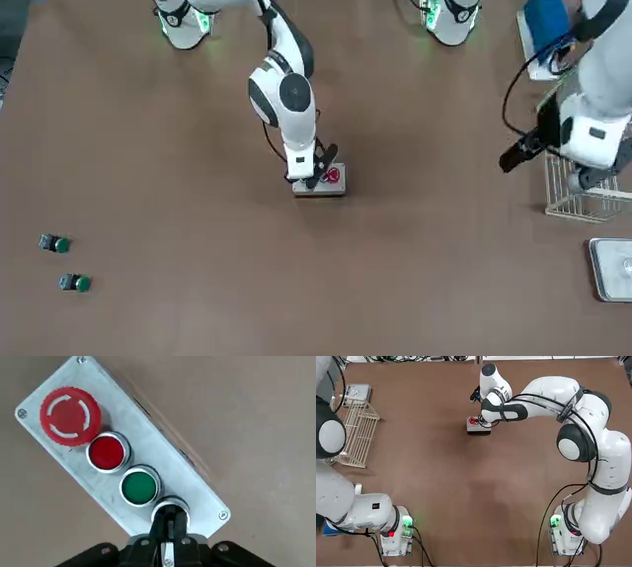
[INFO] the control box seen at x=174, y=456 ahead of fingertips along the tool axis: 1.4 centimeters
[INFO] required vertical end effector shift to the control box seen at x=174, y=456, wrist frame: up: 4.3 centimeters
